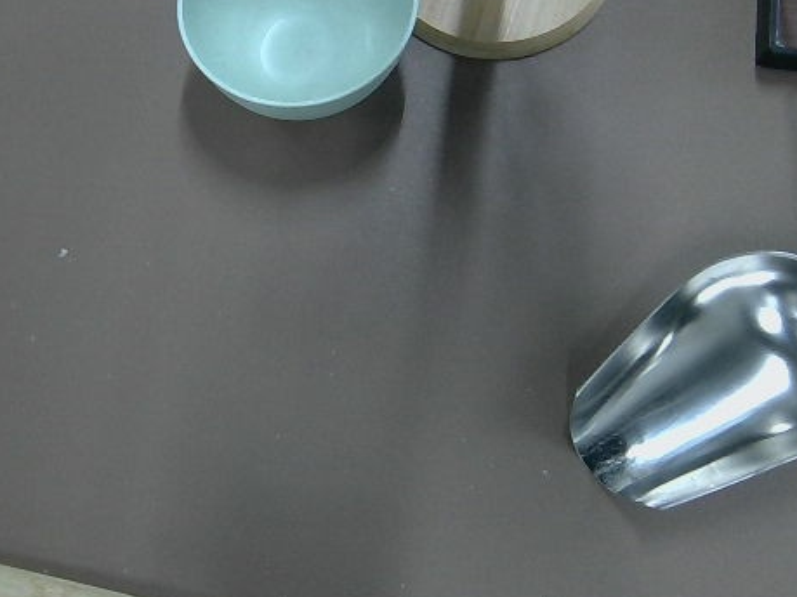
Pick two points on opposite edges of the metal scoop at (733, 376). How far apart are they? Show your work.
Real span ≈ 9.6 cm
Endpoints: (692, 277), (771, 468)
Span in pixels = √((771 − 692)² + (468 − 277)²) = 207 px
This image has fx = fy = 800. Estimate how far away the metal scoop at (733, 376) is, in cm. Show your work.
Depth = focal length × real span / span in pixels = 800 × 9.6 / 207 = 37.1 cm
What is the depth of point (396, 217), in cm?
46.0
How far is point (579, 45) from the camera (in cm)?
48.2
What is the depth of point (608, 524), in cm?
40.2
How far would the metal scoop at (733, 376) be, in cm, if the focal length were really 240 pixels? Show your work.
Depth = focal length × real span / span in pixels = 240 × 9.6 / 207 = 11.1 cm
